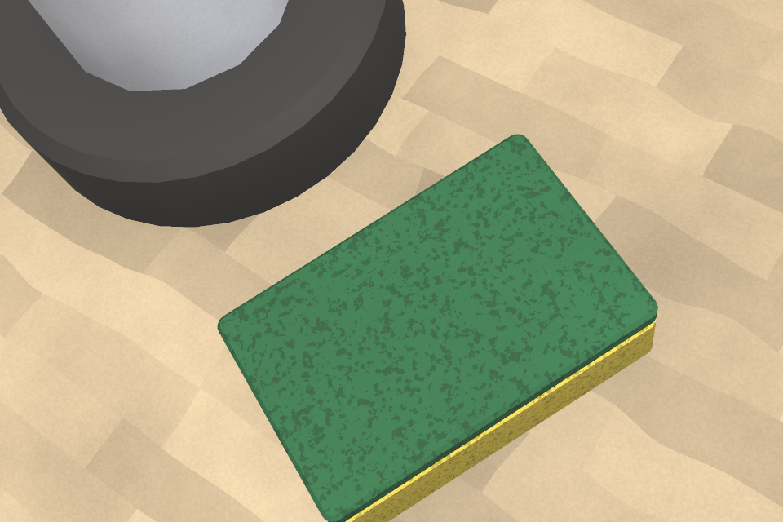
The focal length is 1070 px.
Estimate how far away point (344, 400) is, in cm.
23.7
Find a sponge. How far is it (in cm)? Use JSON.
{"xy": [439, 334], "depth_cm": 23.9}
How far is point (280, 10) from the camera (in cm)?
27.1
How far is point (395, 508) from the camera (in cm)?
24.6
